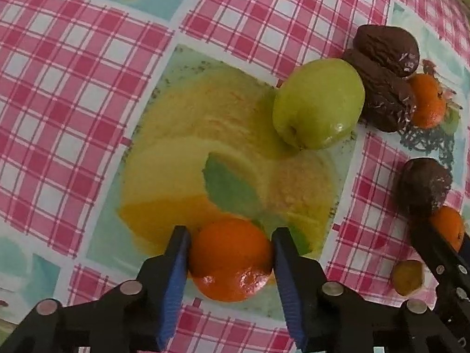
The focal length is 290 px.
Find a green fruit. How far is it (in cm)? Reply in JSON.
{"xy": [317, 107], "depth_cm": 11.4}
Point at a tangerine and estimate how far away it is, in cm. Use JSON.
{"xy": [229, 254], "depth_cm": 10.5}
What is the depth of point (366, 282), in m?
0.15
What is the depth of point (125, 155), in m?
0.13
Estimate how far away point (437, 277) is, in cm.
11.4
